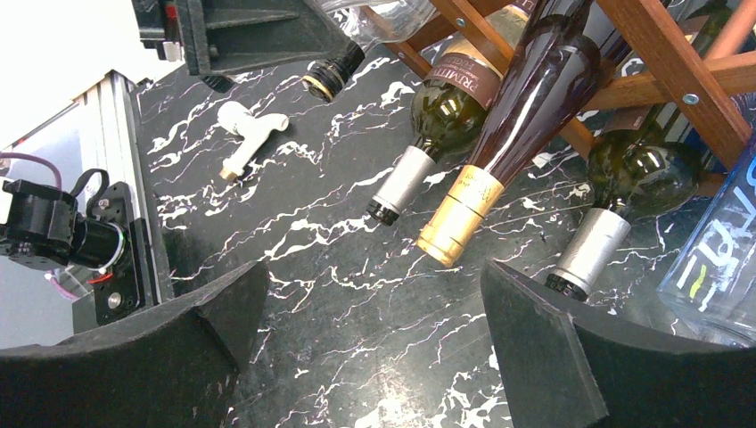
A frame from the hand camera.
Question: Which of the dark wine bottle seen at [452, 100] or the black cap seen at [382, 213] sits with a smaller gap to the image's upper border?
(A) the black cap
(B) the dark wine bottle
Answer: (B) the dark wine bottle

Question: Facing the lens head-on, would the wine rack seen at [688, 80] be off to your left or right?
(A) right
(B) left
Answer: (B) left

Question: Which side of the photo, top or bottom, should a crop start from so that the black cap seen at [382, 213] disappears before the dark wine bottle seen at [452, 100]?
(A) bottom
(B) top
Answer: (A) bottom

